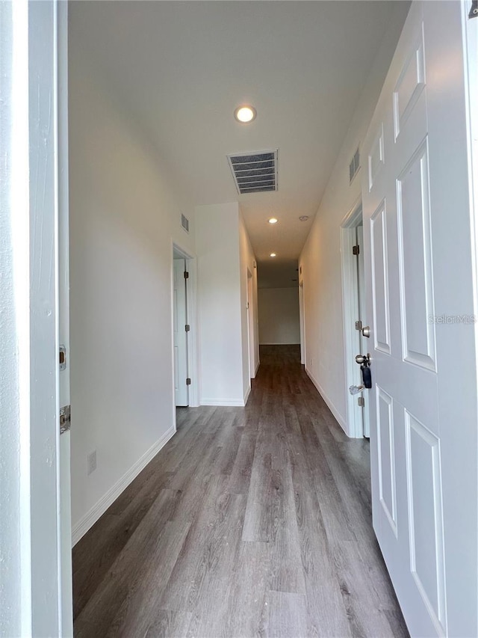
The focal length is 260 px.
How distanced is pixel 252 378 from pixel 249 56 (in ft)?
14.6

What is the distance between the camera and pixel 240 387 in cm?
342

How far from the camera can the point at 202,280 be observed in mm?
3535

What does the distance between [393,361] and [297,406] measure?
264 centimetres

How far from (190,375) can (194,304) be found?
0.94 meters

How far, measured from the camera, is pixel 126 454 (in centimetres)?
181

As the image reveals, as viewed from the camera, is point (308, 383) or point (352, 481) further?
point (308, 383)

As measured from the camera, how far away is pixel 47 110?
51cm

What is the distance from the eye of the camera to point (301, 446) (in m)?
2.28

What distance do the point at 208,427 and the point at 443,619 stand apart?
2.34 m

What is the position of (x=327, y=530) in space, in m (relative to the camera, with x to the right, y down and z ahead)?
(0.46, 1.09, 1.36)

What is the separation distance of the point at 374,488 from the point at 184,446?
1.63 m

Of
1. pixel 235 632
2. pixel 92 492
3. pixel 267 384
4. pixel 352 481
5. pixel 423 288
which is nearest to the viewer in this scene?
pixel 423 288

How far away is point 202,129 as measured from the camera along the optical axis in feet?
6.89

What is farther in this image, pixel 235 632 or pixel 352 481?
pixel 352 481

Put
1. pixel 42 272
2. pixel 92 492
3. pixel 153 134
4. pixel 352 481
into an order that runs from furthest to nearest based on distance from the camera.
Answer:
pixel 153 134, pixel 352 481, pixel 92 492, pixel 42 272

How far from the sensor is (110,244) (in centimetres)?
169

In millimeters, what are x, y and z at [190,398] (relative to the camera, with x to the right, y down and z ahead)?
(-644, 1042, 3461)

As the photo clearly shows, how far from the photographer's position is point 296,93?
1795mm

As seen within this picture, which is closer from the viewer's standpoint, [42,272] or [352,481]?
[42,272]

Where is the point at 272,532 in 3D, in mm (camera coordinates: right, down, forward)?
(175, 1098, 1357)

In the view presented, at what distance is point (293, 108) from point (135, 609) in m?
2.91

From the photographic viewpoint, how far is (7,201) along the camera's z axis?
0.44 m
